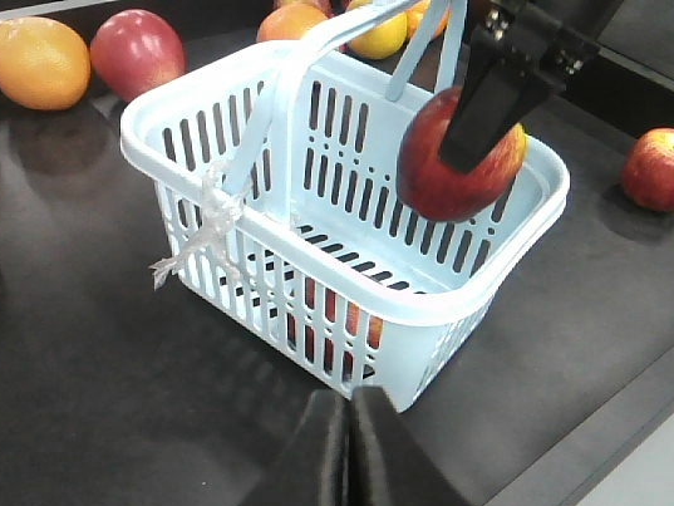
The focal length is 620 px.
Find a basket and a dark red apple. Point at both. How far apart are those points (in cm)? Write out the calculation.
Basket: at (367, 291), depth ≈ 32.3 cm
Dark red apple: at (134, 49), depth ≈ 63.4 cm
Offset in the image plane ≈ 32.6 cm
Depth offset = 63.4 − 32.3 = 31.1 cm
Distance = √(offset in the image plane² + depth offset²) = √(32.6² + 31.1²) = 45.1 cm
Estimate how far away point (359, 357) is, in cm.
39.3
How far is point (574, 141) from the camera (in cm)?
71.8
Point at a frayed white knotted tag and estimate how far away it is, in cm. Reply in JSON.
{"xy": [219, 214], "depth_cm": 35.0}
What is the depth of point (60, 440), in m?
0.409
